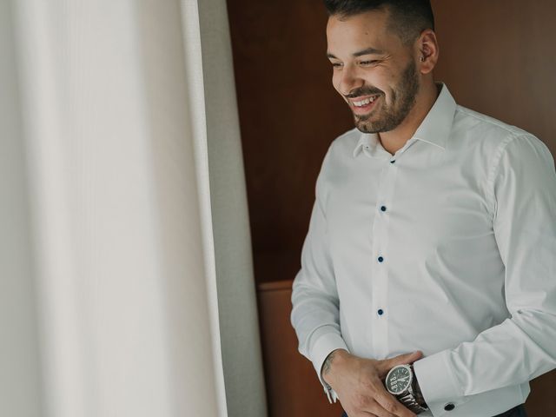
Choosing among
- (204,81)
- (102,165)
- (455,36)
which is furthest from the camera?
(455,36)

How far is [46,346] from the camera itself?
1363 millimetres

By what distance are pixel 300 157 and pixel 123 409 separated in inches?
50.3

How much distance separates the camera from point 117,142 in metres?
1.43

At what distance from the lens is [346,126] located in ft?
8.25

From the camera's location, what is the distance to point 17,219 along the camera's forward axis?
1.33 m

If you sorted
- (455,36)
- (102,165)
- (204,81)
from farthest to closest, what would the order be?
(455,36), (204,81), (102,165)

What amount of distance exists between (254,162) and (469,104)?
0.75 metres

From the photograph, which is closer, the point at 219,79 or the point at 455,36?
the point at 219,79

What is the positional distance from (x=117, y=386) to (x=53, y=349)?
0.50ft

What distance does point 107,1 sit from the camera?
1410 millimetres

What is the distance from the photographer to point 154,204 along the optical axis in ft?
4.88

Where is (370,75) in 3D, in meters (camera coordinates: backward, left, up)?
(-1.51, -0.20, 0.29)

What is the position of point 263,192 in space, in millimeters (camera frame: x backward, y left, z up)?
(-2469, 50, 56)

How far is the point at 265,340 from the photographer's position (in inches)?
77.7

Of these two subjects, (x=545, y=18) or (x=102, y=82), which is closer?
(x=102, y=82)

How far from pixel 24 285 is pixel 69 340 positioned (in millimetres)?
138

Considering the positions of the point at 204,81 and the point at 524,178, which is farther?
the point at 204,81

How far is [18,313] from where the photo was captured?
4.34 ft

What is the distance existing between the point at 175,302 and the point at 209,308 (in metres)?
0.12

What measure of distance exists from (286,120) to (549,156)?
3.83ft

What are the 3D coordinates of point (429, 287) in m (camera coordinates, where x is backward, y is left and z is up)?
(-1.49, -0.32, -0.17)

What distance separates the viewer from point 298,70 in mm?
2479
